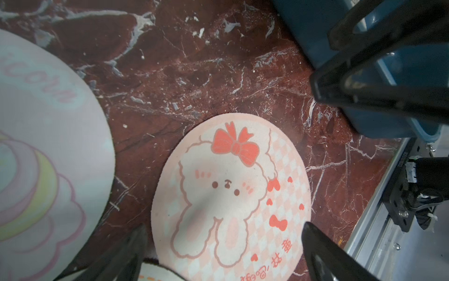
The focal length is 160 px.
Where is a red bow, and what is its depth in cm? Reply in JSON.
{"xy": [222, 142], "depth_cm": 15.9}
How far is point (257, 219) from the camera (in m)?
0.164
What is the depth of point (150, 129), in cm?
13.6
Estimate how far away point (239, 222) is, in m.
0.156
